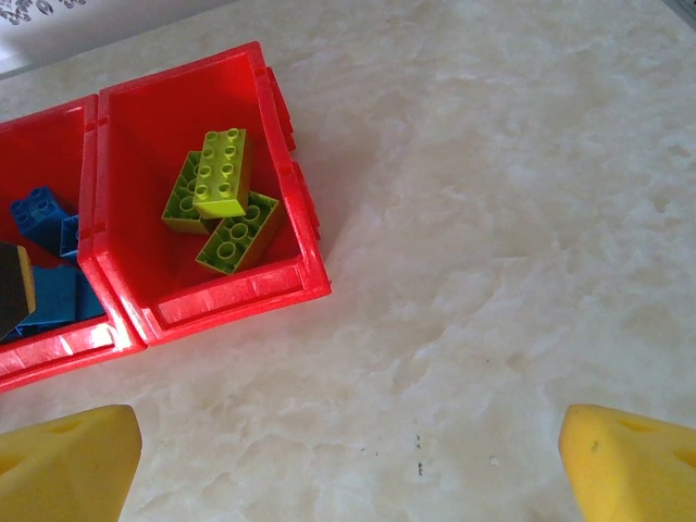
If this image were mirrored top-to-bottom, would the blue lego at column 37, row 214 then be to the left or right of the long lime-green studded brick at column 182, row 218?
left
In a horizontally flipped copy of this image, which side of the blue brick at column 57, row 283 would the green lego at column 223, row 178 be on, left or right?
left
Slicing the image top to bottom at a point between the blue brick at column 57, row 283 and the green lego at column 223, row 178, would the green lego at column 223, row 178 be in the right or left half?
right
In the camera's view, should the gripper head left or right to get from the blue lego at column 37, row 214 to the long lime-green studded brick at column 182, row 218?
right
